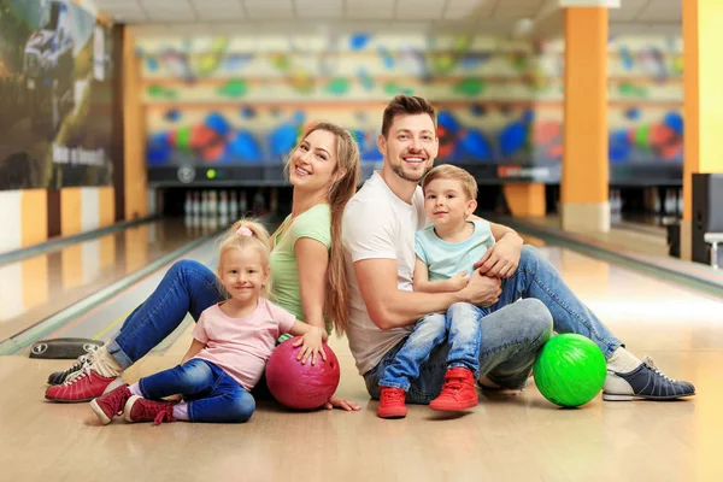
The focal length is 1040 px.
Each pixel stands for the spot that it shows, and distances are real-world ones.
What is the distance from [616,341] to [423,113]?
3.01ft

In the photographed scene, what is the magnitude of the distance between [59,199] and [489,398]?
7.80m

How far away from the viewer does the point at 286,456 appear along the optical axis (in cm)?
261

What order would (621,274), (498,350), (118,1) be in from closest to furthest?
1. (498,350)
2. (621,274)
3. (118,1)

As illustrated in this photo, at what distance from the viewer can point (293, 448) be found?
2676 millimetres

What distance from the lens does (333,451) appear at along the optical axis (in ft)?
8.71

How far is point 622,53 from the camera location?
14602mm

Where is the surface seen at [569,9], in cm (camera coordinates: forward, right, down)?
(1191, 239, -266)

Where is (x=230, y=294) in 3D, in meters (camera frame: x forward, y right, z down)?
(3.13, -0.39, 0.16)

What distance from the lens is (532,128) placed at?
14.7m

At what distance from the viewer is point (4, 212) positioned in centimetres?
836

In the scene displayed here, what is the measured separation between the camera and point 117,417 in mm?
3018

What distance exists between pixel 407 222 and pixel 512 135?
11.8 m

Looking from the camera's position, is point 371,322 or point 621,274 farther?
point 621,274

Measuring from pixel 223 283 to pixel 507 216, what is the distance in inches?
478

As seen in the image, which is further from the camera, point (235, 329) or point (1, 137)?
point (1, 137)

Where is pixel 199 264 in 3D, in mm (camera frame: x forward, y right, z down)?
(3197, -500, 72)

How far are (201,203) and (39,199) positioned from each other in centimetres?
667

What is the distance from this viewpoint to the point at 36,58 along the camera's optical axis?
360 inches

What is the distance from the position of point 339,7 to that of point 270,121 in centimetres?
222

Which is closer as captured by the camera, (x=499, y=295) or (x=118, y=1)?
(x=499, y=295)

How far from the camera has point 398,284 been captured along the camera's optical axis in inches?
124

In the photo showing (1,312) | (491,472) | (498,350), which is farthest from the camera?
(1,312)
